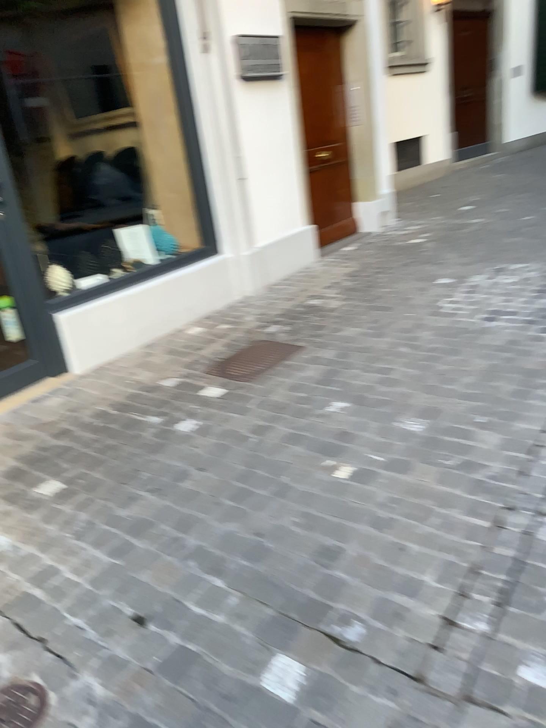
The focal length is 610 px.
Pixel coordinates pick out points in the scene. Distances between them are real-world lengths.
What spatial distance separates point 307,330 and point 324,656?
95.0 inches

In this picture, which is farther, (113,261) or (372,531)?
(113,261)

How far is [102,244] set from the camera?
436cm

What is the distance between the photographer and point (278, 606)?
1.72 metres

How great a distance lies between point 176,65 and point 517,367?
2937 mm

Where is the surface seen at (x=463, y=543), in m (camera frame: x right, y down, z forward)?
(0.59, 0.57, 1.85)

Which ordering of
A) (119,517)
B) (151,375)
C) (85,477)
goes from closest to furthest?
(119,517) < (85,477) < (151,375)

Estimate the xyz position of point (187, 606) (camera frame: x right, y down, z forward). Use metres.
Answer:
(-0.24, 0.72, 1.75)

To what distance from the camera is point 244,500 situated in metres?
2.20

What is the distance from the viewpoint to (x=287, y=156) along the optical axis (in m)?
4.81

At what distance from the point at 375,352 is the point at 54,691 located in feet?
7.40

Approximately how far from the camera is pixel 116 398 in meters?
3.16

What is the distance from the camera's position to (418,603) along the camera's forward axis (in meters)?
1.66

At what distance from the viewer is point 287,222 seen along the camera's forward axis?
4918mm

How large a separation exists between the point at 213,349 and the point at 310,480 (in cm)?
154

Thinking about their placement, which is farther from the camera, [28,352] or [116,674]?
[28,352]

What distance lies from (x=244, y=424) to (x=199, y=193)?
2.19 meters

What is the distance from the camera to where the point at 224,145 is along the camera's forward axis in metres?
4.24

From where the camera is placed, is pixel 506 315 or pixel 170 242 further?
pixel 170 242

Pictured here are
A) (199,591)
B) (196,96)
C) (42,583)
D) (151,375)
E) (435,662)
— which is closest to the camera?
(435,662)

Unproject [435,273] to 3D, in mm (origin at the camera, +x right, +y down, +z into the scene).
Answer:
(1215, -617, 4504)

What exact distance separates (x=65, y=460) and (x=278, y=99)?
10.6 ft

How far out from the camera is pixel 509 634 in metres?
1.52
